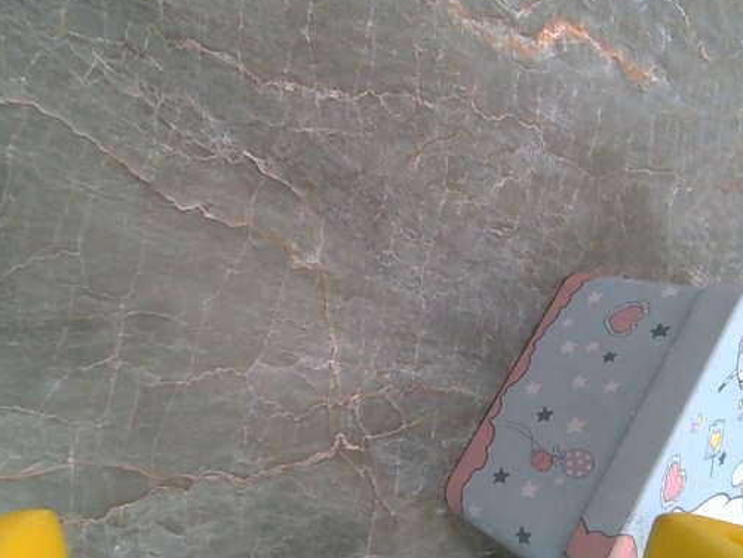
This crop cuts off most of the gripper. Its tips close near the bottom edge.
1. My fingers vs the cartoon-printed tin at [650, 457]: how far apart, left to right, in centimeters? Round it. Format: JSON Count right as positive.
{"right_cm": 10}
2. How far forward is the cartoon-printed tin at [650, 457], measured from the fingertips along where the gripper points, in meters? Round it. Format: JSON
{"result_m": 0.09}
